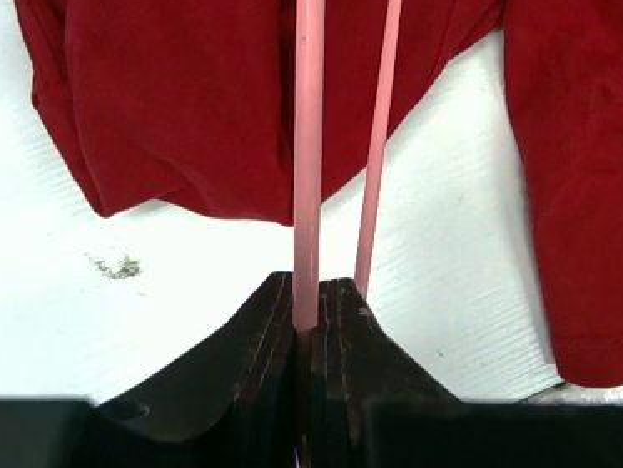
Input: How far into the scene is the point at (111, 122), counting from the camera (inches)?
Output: 9 in.
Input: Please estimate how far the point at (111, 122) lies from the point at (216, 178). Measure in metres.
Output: ~0.04 m
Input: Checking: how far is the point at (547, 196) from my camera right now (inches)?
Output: The camera is 10 in from the point at (547, 196).
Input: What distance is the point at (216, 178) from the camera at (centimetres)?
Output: 22 cm, roughly.
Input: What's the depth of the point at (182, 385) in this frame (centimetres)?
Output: Its depth is about 8 cm.
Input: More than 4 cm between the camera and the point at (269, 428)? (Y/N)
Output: Y.
